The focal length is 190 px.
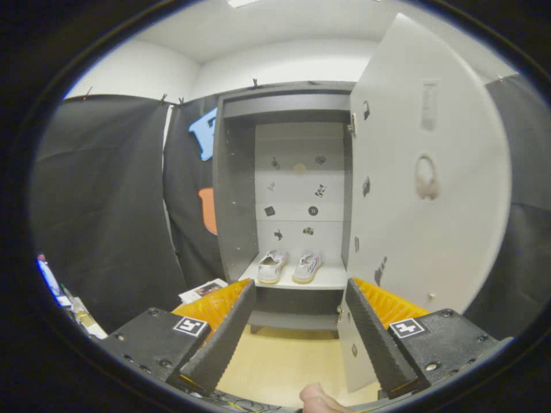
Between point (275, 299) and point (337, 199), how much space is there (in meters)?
0.548

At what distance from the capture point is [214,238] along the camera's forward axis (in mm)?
1018

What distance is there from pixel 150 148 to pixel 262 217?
88.4 cm

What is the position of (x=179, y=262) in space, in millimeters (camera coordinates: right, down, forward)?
(-670, 429, 1091)

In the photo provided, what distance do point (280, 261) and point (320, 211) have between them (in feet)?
0.886

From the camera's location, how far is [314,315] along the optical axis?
57.0cm

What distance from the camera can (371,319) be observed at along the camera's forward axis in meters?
0.072

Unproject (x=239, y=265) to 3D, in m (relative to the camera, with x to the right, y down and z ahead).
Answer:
(-0.132, 0.234, 0.605)

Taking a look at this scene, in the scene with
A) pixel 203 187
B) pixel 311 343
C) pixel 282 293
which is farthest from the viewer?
pixel 203 187

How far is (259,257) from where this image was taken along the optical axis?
2.436ft

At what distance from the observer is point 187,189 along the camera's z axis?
1.027 m

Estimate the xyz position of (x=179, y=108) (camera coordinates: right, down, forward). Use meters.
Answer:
(-0.708, -0.777, 0.982)

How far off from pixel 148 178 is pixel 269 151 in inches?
30.70

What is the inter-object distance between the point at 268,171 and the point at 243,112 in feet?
1.084

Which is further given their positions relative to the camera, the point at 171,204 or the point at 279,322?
the point at 171,204

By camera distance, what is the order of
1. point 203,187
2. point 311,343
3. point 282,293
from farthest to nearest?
point 203,187
point 282,293
point 311,343

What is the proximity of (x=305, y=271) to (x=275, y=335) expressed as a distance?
14.96 inches

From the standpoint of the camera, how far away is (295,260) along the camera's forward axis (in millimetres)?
726

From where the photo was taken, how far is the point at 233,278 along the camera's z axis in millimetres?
557

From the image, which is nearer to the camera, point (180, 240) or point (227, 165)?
point (227, 165)

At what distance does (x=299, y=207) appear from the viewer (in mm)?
726

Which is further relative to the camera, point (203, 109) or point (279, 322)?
point (203, 109)

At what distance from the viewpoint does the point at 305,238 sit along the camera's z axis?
735 mm
